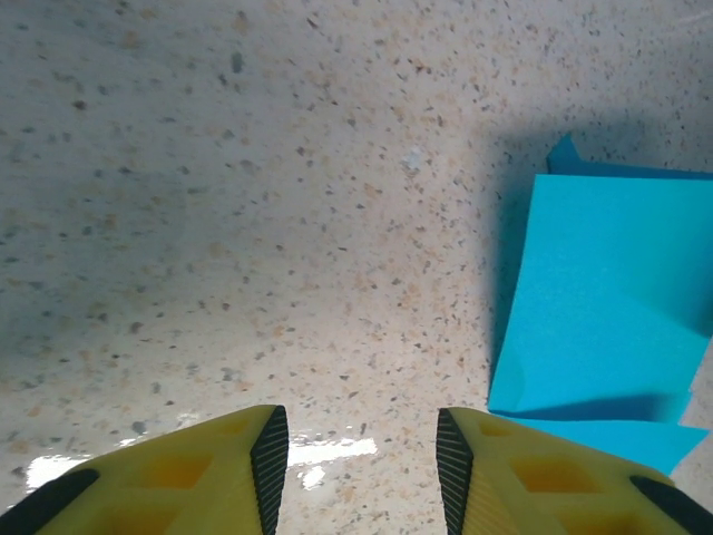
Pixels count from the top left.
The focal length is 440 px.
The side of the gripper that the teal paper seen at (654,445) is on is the right.
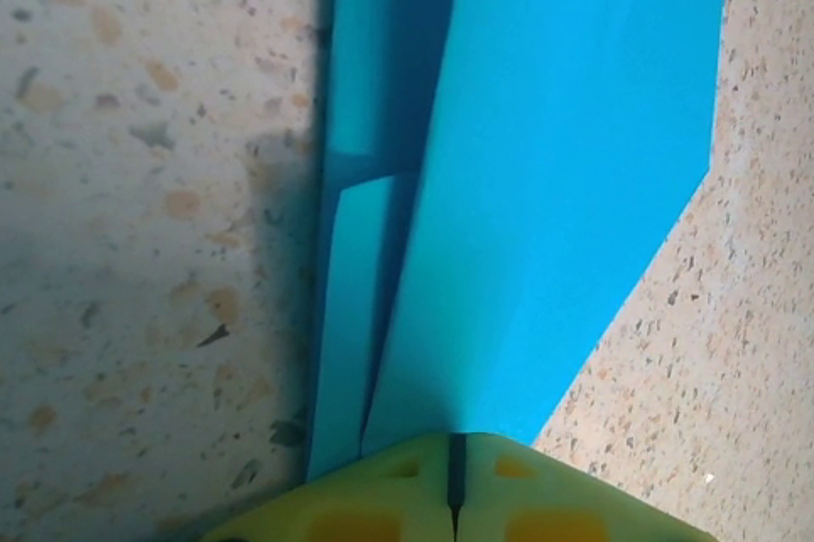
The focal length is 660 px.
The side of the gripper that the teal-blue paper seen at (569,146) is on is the right.
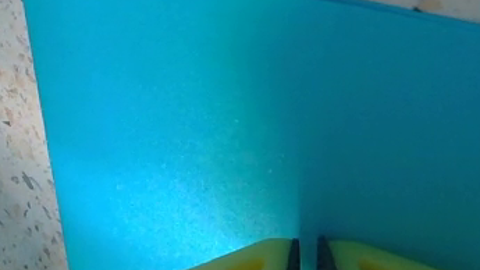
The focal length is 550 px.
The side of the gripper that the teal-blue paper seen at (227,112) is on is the left.
